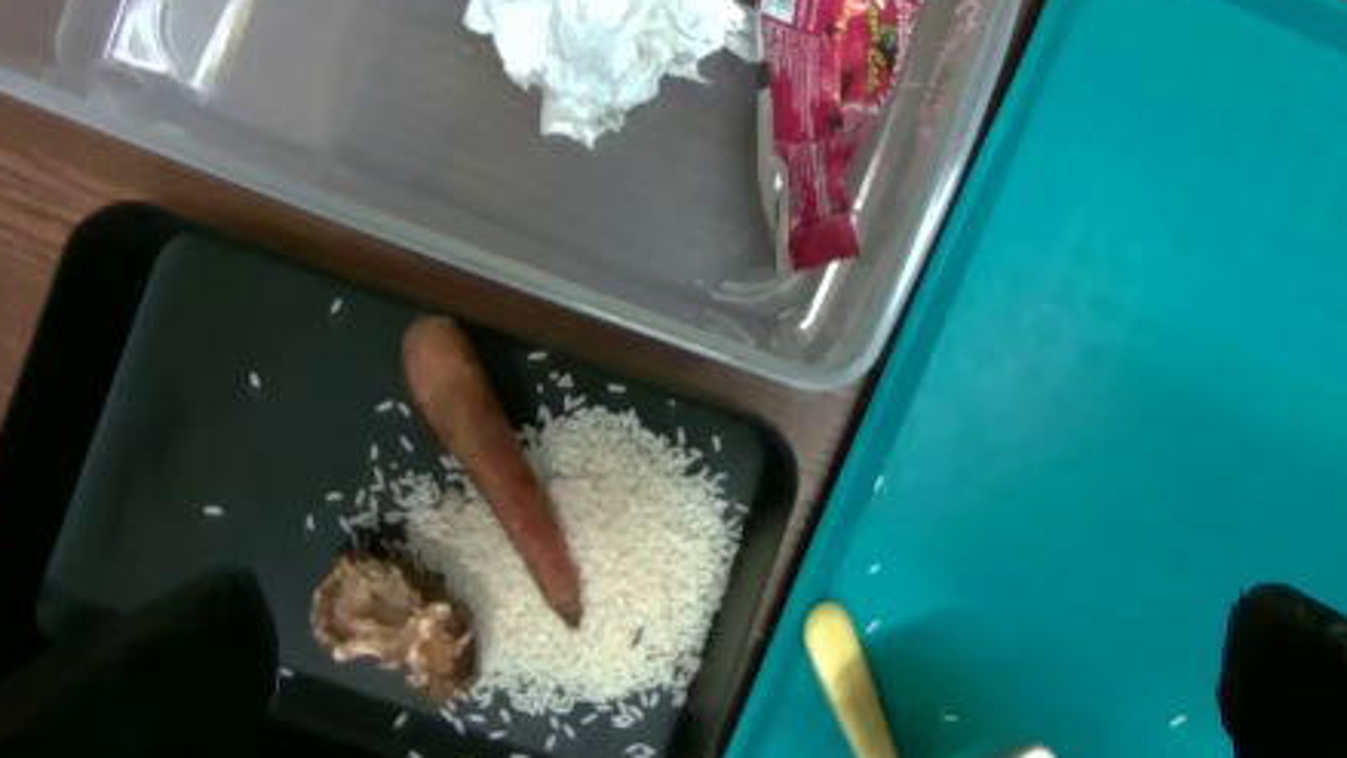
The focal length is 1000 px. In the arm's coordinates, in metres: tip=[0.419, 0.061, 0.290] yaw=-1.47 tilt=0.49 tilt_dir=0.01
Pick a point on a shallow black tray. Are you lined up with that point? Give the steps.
Shallow black tray: pixel (145, 437)
Spot straight below the gripper: (714, 379)
Offset right in the image ~ -0.218 m
Offset up in the image ~ -0.023 m
Image right, in the arm's axes = (cos(yaw), sin(yaw)) = (cos(-1.47), sin(-1.47)) = (0.101, -0.995)
Image up, in the arm's axes = (-sin(yaw), cos(yaw)) = (0.995, 0.101)
Move = offset right * image right + offset up * image up = -0.218 * (0.101, -0.995) + (-0.023) * (0.995, 0.101) = (-0.045, 0.215) m
New position = tip + move = (0.419, 0.061) + (-0.045, 0.215) = (0.374, 0.276) m
Distance to move = sqrt((-0.045)**2 + 0.215**2) = 0.220 m
Lined up (within 0.02 m)? 0.220 >= 0.02, so no
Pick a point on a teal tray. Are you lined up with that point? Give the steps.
Teal tray: pixel (1317, 339)
Spot straight below the gripper: (714, 379)
Offset right in the image ~ 0.241 m
Offset up in the image ~ 0.017 m
Image right, in the arm's axes = (cos(yaw), sin(yaw)) = (cos(-1.47), sin(-1.47)) = (0.101, -0.995)
Image up, in the arm's axes = (-sin(yaw), cos(yaw)) = (0.995, 0.101)
Move = offset right * image right + offset up * image up = 0.241 * (0.101, -0.995) + 0.017 * (0.995, 0.101) = (0.041, -0.238) m
New position = tip + move = (0.419, 0.061) + (0.041, -0.238) = (0.460, -0.177) m
Distance to move = sqrt(0.041**2 + (-0.238)**2) = 0.242 m
Lined up (within 0.02 m)? 0.242 >= 0.02, so no
